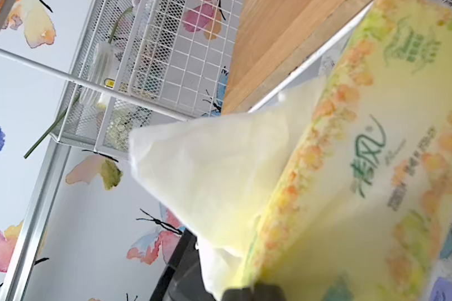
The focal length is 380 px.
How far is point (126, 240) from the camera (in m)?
0.642
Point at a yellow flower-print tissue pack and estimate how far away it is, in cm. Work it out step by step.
Position in the image: (397, 186)
Opposite edges: (281, 176), (443, 240)
Apparent span = √((443 − 281)² + (240 − 176)²) = 174 px
Real span ≈ 4.1 cm
Depth = focal length × real span / apparent span = 380 × 4.1 / 174 = 9.0 cm
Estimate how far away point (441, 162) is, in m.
0.095
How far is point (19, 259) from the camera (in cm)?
54.3
